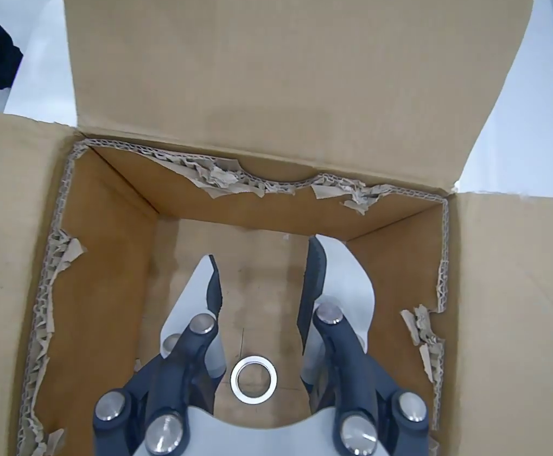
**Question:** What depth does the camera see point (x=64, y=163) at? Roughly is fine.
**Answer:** 14 cm.

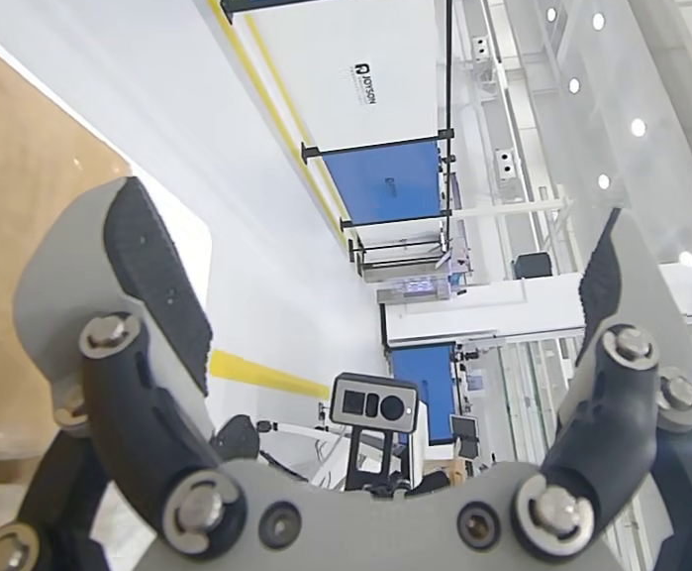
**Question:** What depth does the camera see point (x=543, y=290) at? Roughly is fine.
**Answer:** 570 cm.

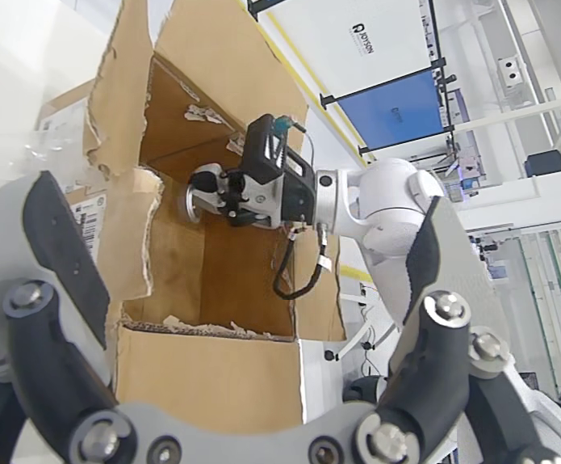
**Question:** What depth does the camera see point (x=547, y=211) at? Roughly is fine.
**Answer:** 536 cm.

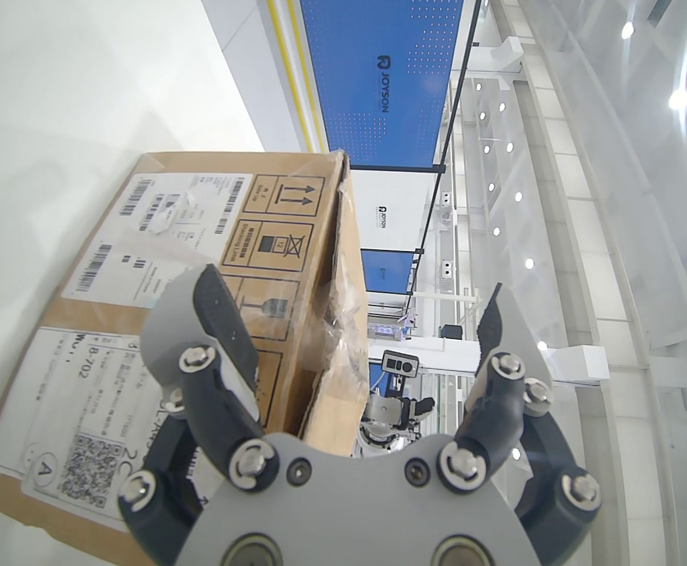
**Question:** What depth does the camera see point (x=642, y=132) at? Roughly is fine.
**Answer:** 344 cm.

